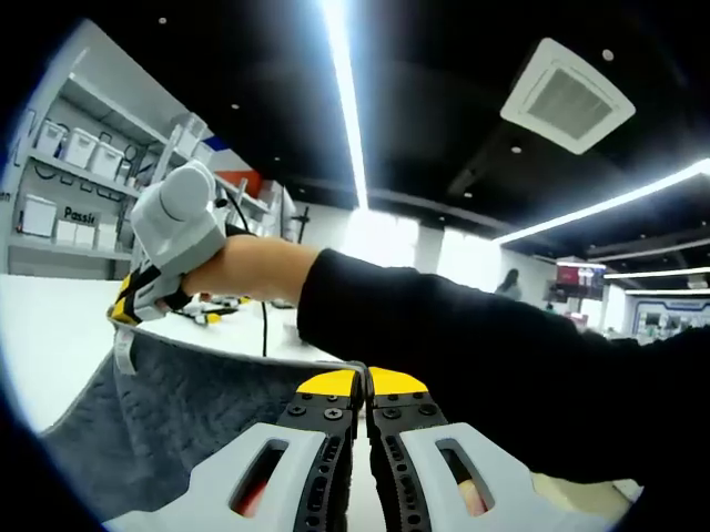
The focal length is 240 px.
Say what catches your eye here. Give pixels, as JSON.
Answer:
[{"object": "grey towel", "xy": [165, 410]}, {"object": "black sleeve", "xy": [487, 355]}]

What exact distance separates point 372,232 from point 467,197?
2532mm

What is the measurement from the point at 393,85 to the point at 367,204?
12.056 feet

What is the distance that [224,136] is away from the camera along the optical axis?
287.4 centimetres

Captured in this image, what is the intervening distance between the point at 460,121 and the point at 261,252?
8.377 ft

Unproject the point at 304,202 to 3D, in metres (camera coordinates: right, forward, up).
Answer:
(-1.404, 5.799, 1.620)

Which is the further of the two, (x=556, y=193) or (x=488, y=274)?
(x=488, y=274)

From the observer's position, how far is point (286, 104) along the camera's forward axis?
220.9 cm

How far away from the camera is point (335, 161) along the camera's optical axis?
141.41 inches

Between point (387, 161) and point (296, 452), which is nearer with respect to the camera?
point (296, 452)

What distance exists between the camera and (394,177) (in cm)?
375.5

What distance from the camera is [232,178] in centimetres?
361.2

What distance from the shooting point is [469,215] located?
4.392 metres

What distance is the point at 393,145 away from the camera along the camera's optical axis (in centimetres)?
280.8

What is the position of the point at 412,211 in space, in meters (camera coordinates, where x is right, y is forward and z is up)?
(1.224, 5.269, 1.255)

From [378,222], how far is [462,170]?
292.9 cm

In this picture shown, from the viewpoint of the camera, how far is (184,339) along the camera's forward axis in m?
0.468

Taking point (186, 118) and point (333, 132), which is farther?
point (333, 132)
